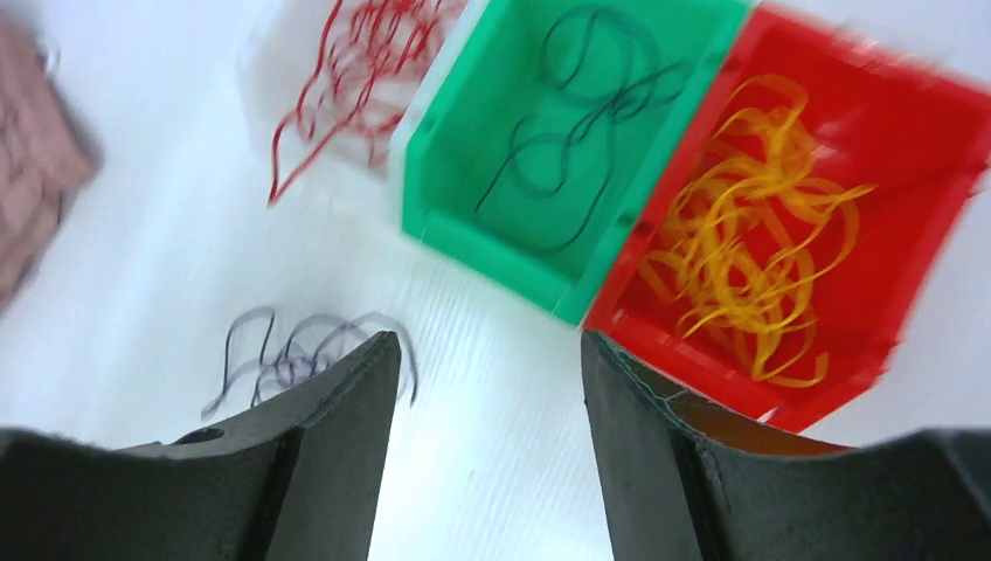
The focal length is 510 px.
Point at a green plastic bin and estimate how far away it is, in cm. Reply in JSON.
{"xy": [559, 116], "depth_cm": 32.5}
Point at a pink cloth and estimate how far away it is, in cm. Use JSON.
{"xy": [46, 166], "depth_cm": 36.7}
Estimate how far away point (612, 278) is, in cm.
24.9
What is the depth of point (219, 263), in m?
0.36
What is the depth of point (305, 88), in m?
0.33
